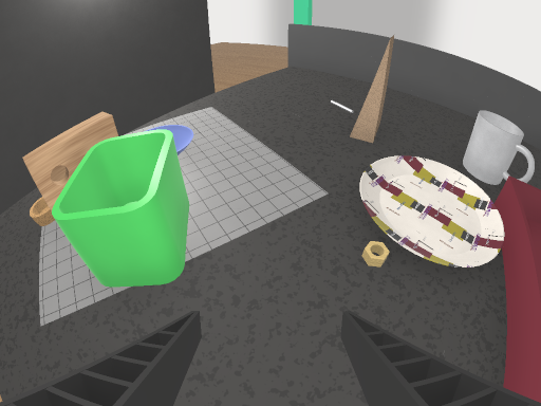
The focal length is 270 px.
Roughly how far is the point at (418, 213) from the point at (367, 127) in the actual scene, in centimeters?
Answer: Around 16 cm.
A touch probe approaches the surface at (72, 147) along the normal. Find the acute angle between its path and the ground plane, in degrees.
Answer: Around 0 deg.
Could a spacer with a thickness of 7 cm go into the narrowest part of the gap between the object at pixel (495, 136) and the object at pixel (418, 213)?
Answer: No.
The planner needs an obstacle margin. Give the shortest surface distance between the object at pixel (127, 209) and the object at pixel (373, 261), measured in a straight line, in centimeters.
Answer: Around 15 cm.
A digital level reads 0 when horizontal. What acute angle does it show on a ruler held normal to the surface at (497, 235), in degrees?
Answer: Around 60 deg.
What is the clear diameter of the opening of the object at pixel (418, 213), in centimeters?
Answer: Around 17 cm.
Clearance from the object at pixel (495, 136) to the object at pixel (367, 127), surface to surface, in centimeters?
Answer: Around 14 cm.
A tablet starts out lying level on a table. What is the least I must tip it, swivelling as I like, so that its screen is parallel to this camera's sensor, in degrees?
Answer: Around 49 deg.
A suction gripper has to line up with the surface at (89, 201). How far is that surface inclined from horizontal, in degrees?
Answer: Around 90 deg.
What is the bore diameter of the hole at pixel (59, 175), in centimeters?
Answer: Around 2 cm.
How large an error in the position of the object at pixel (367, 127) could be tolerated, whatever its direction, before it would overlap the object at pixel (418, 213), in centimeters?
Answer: Around 6 cm.
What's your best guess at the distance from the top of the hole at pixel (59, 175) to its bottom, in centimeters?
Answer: Around 1 cm.
